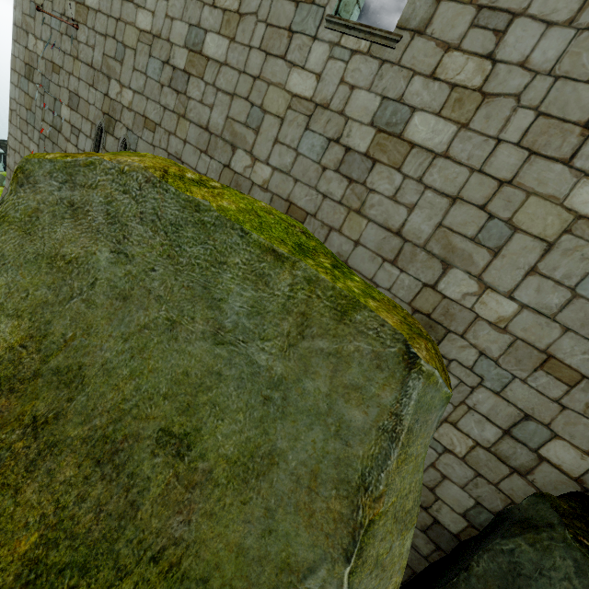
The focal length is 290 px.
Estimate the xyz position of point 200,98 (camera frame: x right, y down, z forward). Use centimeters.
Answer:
(-169, -349, 526)

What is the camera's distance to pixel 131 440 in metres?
1.75

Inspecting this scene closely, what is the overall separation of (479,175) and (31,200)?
4.27 m

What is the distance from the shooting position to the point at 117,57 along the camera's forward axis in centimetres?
617

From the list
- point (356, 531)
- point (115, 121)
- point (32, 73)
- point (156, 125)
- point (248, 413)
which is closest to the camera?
point (356, 531)

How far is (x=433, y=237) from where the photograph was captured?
377cm

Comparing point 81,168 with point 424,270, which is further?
point 424,270

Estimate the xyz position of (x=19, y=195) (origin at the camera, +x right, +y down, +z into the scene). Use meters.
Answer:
(-1.89, -0.68, 2.03)

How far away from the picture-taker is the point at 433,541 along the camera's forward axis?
4387 millimetres

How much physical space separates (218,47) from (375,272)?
457cm

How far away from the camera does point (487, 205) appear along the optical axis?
11.3ft

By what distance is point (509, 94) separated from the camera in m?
3.19

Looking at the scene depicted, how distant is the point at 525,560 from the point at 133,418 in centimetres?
323

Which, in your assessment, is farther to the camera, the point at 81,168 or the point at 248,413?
the point at 81,168

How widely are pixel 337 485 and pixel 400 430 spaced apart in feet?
1.33

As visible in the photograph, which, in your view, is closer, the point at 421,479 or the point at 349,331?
the point at 349,331

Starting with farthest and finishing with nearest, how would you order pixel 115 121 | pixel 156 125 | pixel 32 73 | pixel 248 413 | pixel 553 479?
pixel 32 73 > pixel 115 121 > pixel 156 125 > pixel 553 479 > pixel 248 413

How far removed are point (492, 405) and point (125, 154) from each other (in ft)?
16.5

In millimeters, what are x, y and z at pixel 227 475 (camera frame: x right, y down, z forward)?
(-362, 982, 1600)

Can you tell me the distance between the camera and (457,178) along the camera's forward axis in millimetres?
3531

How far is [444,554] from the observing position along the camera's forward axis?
4328 millimetres

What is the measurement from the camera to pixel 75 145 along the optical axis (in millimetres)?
7422

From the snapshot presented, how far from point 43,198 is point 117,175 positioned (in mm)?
545
